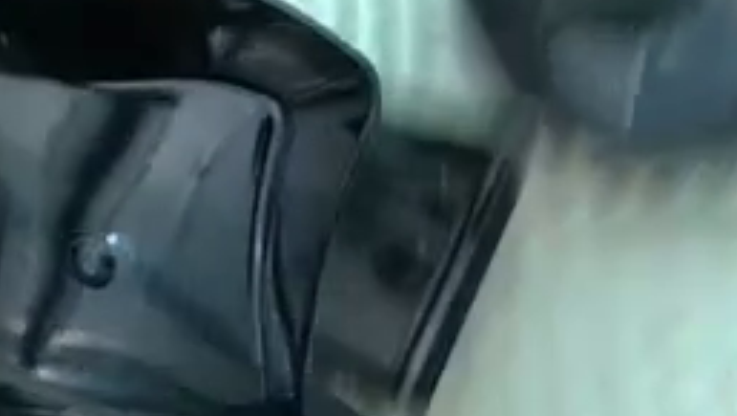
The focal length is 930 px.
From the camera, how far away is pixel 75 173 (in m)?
0.125

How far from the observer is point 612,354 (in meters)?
0.218

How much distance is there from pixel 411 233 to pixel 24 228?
0.110 metres

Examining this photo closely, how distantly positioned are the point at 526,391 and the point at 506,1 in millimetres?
92

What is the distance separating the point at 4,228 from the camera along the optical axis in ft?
0.414

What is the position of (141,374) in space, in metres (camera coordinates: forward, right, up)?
(0.122, -0.031, -0.023)

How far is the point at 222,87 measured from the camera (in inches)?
4.83

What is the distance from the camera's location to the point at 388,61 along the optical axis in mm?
260

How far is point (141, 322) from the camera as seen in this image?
4.84 inches

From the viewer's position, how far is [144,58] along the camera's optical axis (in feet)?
0.399

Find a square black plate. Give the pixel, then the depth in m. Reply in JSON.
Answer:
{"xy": [30, 273], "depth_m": 0.126}

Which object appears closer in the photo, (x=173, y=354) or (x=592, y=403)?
(x=173, y=354)

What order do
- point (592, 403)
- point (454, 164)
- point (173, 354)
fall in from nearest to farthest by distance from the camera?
point (173, 354) → point (592, 403) → point (454, 164)

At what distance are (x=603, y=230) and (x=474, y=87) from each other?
0.167ft

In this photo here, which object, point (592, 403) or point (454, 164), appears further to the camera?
point (454, 164)

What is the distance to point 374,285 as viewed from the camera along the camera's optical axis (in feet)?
0.697

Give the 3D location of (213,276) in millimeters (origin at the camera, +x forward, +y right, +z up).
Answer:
(121, -21, -9)

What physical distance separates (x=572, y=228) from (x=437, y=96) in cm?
5.0
